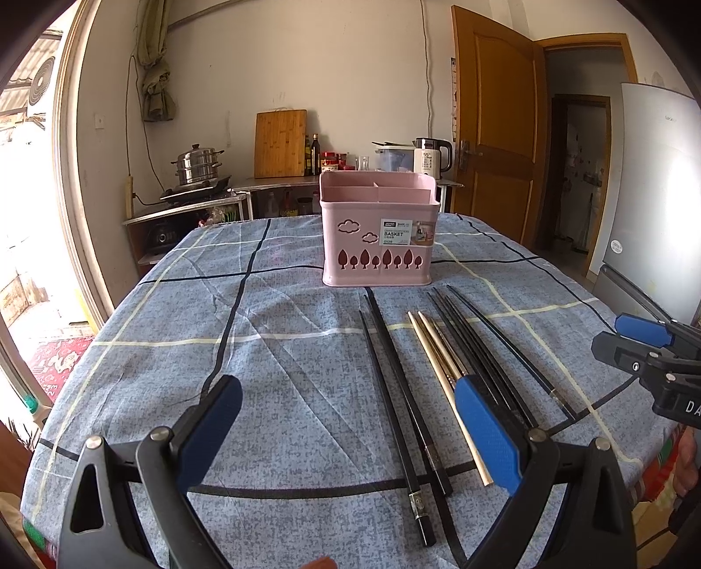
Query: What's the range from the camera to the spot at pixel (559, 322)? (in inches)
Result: 10.4 in
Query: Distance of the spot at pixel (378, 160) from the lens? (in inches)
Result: 59.1 in
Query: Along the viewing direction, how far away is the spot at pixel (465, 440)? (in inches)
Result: 6.3 in
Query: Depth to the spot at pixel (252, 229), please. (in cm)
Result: 57.0 cm
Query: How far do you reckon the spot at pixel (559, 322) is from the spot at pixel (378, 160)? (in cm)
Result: 153.0 cm
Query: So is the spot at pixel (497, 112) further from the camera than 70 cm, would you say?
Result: yes
